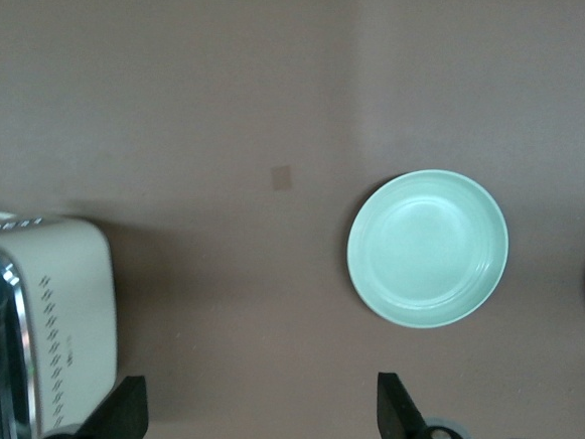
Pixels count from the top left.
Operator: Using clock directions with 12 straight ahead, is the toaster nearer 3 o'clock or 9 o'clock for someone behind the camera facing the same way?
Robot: 9 o'clock
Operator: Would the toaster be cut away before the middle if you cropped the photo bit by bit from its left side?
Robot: Yes
